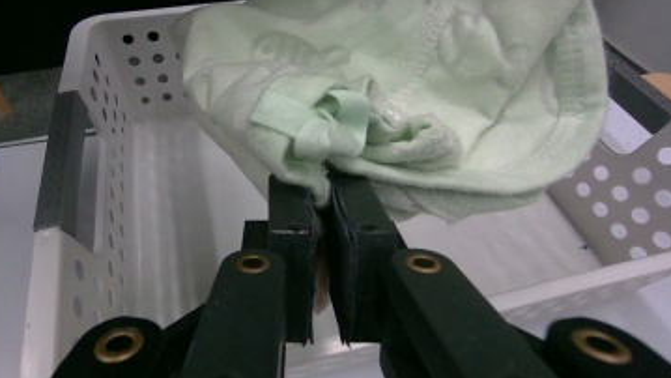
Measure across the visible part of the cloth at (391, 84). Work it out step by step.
Actual size: about 10.4 cm
Opposite edges: (184, 84), (606, 84)
Size in pixels = 606 - 184 = 422 px
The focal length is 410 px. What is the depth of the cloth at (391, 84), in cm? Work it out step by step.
Depth = focal length * actual size / size in pixels = 410 * 10.4 / 422 = 10.1 cm
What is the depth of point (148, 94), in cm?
27.8
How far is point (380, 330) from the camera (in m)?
0.08
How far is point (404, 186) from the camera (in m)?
0.10
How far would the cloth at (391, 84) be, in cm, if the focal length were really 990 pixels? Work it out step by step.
Depth = focal length * actual size / size in pixels = 990 * 10.4 / 422 = 24.4 cm
